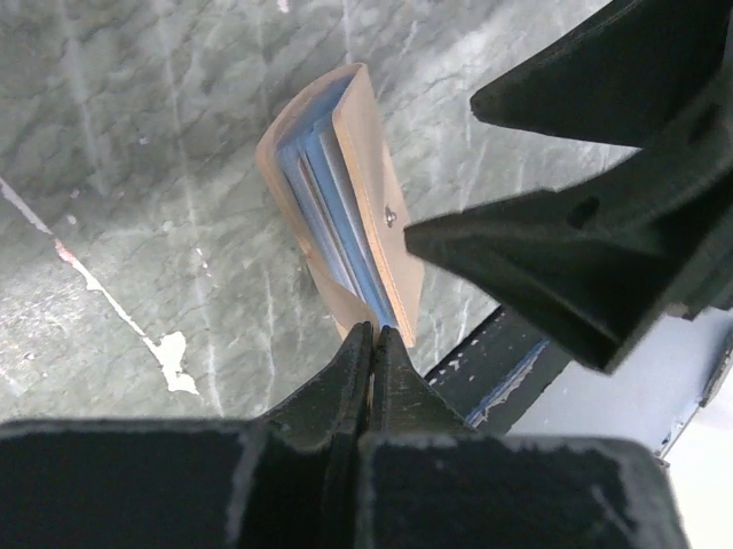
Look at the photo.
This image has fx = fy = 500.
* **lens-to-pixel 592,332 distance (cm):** 14.9
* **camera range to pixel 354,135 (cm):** 16.3
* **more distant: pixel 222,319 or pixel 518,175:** pixel 518,175
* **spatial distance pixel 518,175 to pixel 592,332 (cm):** 18.2
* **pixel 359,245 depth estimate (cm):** 17.7
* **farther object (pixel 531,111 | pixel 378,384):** pixel 531,111
